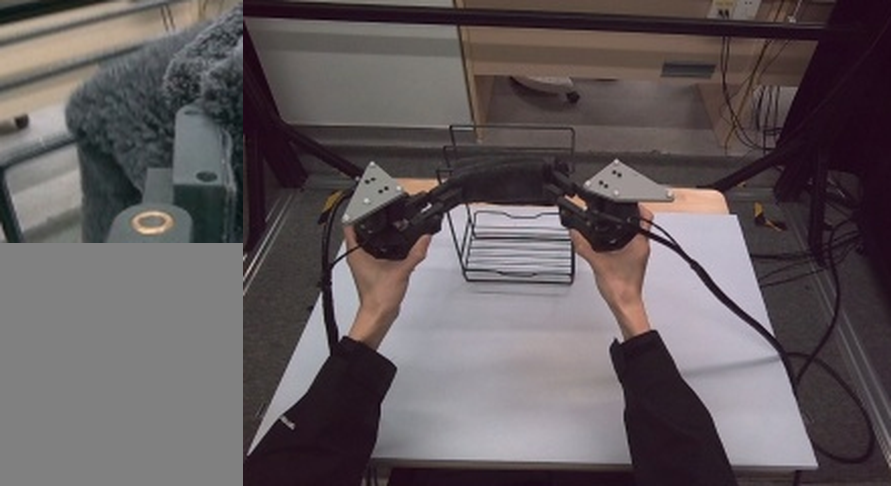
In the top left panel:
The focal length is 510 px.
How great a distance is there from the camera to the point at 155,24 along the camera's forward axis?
1597mm

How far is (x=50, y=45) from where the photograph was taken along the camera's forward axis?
1463 millimetres

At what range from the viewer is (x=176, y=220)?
0.198 feet

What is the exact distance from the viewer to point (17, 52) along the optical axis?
142.6 cm

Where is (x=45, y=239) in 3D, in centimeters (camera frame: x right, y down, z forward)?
(-20.9, 33.5, 148.9)

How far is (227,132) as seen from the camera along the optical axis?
0.084m

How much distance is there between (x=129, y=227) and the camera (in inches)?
2.36

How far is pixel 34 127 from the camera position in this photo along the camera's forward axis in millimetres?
2105

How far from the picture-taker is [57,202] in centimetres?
164.2

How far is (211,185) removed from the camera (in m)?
0.067
